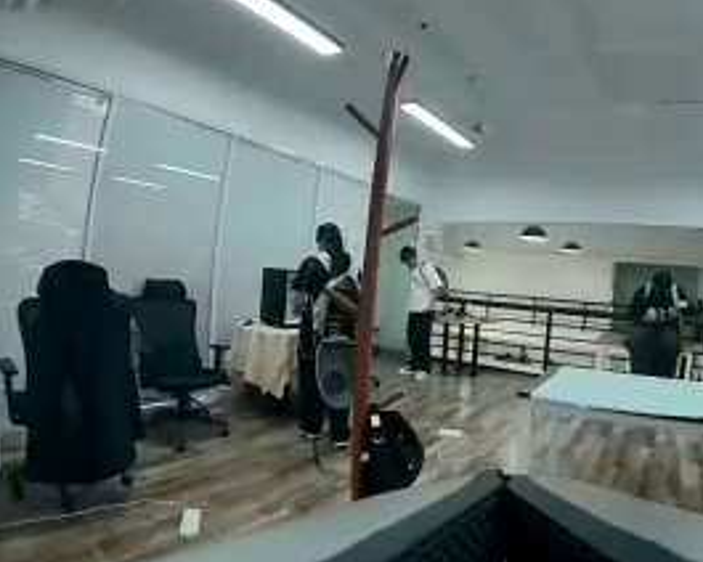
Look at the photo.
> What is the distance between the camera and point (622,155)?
410.2 cm from the camera.
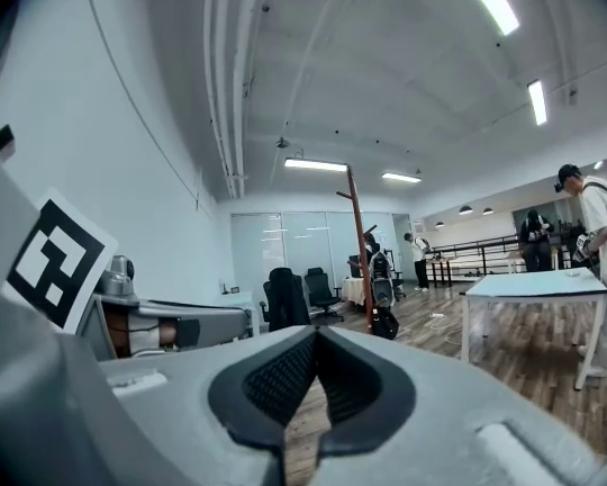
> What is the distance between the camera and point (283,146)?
218.8 cm from the camera.
